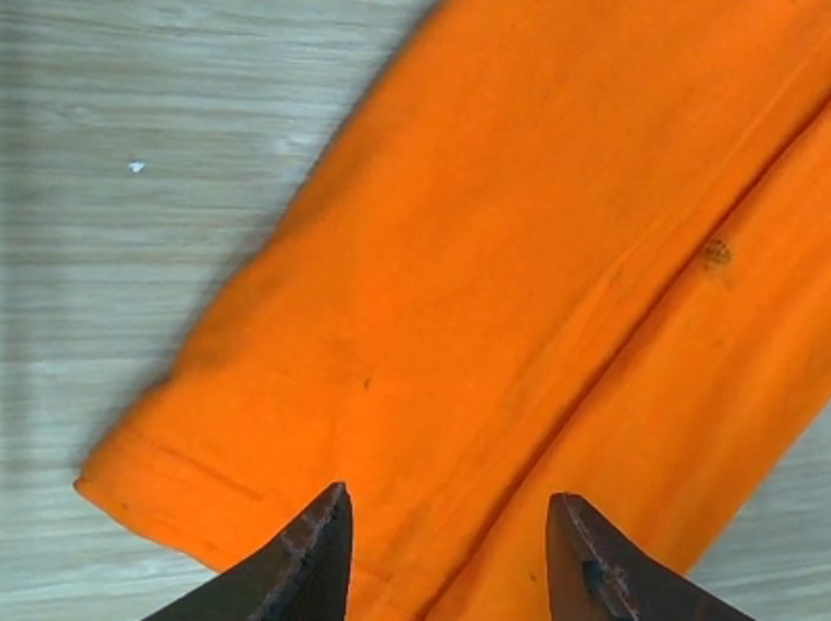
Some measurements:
Determine how far the end effector tips are from the orange cloth seen at (657,172). In meters, please. Digits only. 0.177
